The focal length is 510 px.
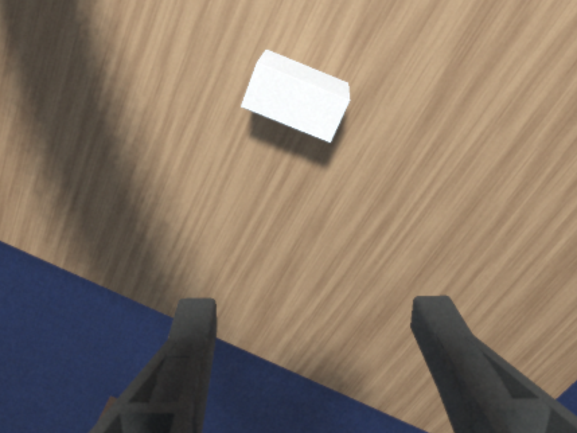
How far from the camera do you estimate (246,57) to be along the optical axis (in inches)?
16.30

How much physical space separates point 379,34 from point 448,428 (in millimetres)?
439

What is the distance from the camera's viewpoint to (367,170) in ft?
1.482

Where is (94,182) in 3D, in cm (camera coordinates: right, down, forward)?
(-18.6, -3.3, 48.0)

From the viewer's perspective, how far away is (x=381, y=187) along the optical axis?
0.458m

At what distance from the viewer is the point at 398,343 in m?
0.539

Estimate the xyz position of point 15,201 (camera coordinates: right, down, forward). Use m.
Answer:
(-0.272, -0.016, 0.497)

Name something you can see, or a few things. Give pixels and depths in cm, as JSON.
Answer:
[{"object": "block", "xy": [296, 96], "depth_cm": 37.0}]

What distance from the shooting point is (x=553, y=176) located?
441 mm

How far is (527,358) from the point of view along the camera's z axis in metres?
0.533

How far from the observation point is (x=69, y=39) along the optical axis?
16.47 inches

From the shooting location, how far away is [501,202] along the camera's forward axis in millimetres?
456
